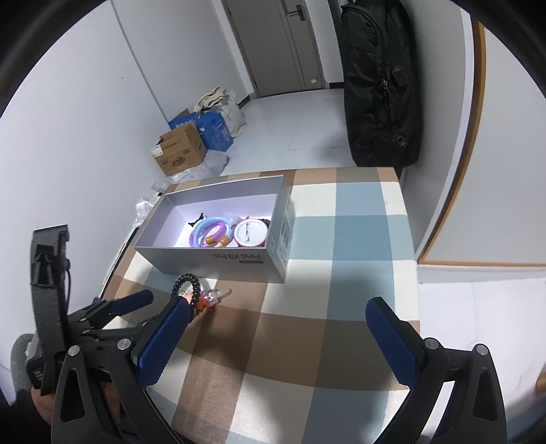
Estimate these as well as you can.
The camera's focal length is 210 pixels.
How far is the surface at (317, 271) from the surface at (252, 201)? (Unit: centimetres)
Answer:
Around 11.7 centimetres
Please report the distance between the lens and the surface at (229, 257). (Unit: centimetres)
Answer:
Around 18.4 centimetres
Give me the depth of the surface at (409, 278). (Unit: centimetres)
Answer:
Around 17.5 centimetres
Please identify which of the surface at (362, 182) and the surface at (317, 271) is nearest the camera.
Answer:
The surface at (317, 271)
